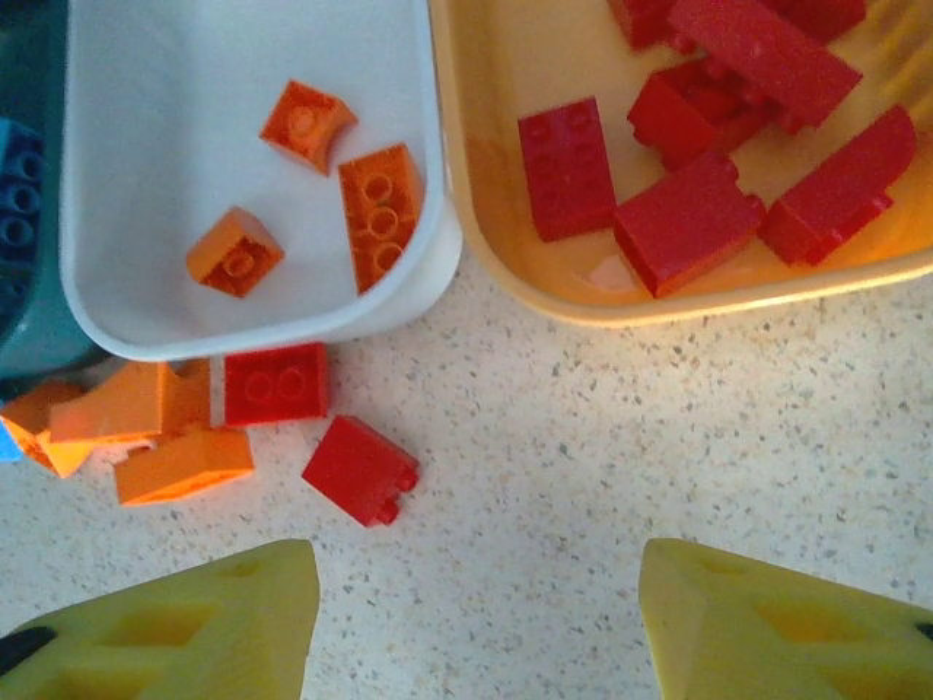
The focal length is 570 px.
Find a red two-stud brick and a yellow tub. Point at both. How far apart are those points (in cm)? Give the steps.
Red two-stud brick: at (357, 467), depth ≈ 23.5 cm
Yellow tub: at (516, 59), depth ≈ 25.1 cm
Difference across the image ≈ 18.9 cm
Depth difference = 25.1 - 23.5 = 1.6 cm
Straight-line distance = √(difference across the image² + depth difference²) = √(18.9² + 1.6²) = 19.0 cm
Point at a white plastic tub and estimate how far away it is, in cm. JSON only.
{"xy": [177, 80], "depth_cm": 29.4}
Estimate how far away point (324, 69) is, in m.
0.281
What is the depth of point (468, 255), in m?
0.250
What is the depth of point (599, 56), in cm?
24.2
